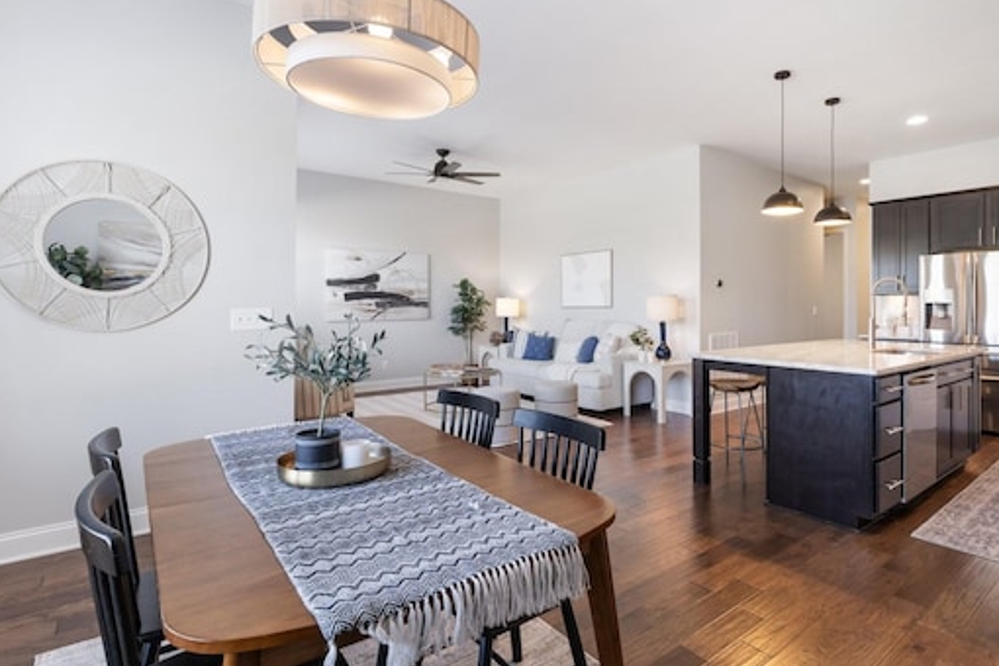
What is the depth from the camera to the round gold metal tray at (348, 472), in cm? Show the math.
Edge pixels: (278, 476), (390, 454)
Actual size across the line of sight ~ 33.4 cm
Apparent size = sqrt((390 - 278)**2 + (476 - 454)**2) = 114 px
Focal length ~ 530 px
Depth = focal length * actual size / apparent size = 530 * 33.4 / 114 = 155.3 cm
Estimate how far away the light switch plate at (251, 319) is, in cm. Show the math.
Edge pixels: (230, 318), (273, 317)
Actual size across the line of sight ~ 25.4 cm
Apparent size = sqrt((273 - 230)**2 + (318 - 317)**2) = 43 px
Depth = focal length * actual size / apparent size = 530 * 25.4 / 43 = 313.1 cm
